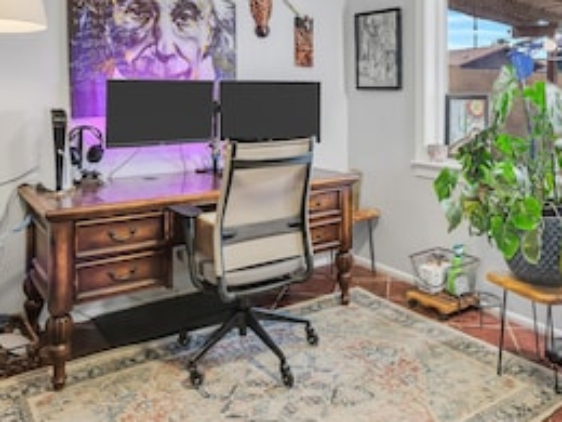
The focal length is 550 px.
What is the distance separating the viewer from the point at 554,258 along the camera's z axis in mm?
2313

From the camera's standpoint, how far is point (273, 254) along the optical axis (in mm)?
2583

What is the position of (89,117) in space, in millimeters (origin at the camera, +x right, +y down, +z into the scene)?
(-1023, -530, 3042)

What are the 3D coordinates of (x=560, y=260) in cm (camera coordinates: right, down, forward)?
(119, 20, 228)

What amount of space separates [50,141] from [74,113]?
0.19 meters

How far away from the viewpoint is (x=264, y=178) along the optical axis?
2428mm

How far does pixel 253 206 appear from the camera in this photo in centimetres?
246

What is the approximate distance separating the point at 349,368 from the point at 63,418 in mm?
1179

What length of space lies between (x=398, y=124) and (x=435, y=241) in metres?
0.80

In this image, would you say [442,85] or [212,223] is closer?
[212,223]

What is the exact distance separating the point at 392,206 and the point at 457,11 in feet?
4.46

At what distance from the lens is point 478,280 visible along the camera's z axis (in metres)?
3.29

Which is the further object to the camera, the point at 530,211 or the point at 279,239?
the point at 279,239

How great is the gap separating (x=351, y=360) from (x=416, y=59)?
6.19ft

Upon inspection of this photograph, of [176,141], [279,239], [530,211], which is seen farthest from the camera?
[176,141]

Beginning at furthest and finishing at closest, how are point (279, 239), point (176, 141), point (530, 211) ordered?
1. point (176, 141)
2. point (279, 239)
3. point (530, 211)

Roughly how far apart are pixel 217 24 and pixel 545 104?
1.98 meters

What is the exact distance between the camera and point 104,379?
2.60 m

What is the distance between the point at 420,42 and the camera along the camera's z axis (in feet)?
11.0

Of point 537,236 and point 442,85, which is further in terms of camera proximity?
point 442,85

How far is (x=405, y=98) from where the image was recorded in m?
3.54

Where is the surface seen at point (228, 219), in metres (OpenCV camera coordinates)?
(-0.21, 0.02, 2.42)

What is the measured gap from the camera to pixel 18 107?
2877mm
